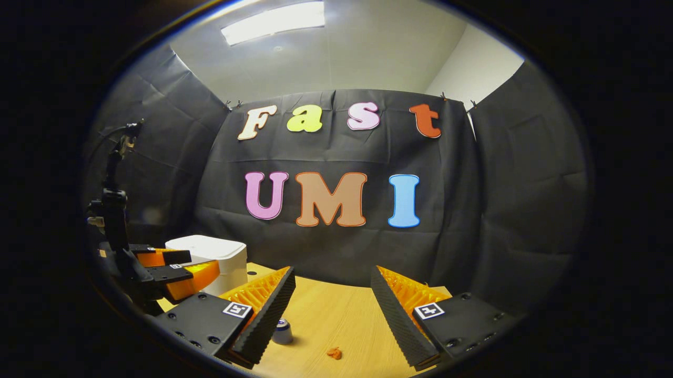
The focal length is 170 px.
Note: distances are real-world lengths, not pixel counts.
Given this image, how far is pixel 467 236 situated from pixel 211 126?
201.2 centimetres

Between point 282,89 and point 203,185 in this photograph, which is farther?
point 282,89

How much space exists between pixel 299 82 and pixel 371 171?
147.3 centimetres

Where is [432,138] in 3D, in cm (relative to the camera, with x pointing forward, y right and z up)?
(77.7, 55.8, 43.0)

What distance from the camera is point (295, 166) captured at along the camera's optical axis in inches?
36.05

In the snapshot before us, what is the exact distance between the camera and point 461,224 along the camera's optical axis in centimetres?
71.0

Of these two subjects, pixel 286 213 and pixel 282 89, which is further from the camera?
pixel 282 89

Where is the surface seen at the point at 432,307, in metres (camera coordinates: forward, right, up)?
(0.060, 0.049, -0.057)

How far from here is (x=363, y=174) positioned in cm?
83.3

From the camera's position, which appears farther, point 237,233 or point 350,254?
point 237,233

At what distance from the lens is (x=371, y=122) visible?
2.815 ft

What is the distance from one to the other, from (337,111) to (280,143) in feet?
1.375

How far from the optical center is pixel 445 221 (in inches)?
28.83

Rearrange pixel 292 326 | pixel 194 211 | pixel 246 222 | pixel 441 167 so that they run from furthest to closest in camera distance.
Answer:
pixel 194 211 > pixel 246 222 > pixel 441 167 > pixel 292 326

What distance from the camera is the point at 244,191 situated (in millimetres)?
967

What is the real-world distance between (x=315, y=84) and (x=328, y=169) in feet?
4.132

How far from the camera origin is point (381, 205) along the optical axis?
0.811 m

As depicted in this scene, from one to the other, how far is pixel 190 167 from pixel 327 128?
107.5 centimetres

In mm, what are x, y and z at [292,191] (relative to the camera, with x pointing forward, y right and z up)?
(901, -217, 91)

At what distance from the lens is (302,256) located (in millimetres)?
869

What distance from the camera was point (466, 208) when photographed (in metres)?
0.706

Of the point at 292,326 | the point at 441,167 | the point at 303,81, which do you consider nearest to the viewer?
the point at 292,326

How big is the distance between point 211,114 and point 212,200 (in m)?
0.858
